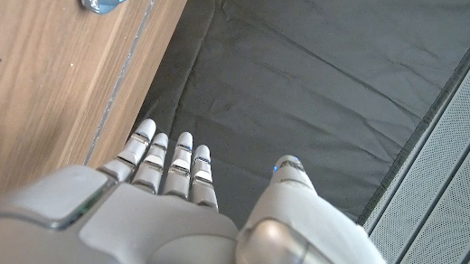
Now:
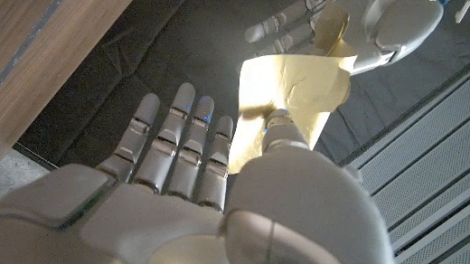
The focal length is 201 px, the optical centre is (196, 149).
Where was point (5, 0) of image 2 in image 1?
[77, 128]
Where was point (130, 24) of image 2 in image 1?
[155, 99]
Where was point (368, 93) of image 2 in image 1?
[404, 64]
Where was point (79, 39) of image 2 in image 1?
[121, 130]
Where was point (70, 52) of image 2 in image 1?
[116, 143]
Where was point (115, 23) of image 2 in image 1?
[142, 103]
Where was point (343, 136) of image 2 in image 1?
[397, 116]
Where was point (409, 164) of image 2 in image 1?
out of view
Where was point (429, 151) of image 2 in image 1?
out of view
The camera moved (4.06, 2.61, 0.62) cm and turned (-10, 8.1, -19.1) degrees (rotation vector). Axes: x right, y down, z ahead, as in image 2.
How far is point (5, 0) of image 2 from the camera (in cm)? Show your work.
Match in image 1: (77, 128)
Lens distortion: small, but non-square pixels can throw off triangulation
Depth by eye ≈ 20.5 cm
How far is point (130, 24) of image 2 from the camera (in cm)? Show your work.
Match in image 1: (155, 99)
Lens distortion: small, but non-square pixels can throw off triangulation
Depth by eye ≈ 52.1 cm
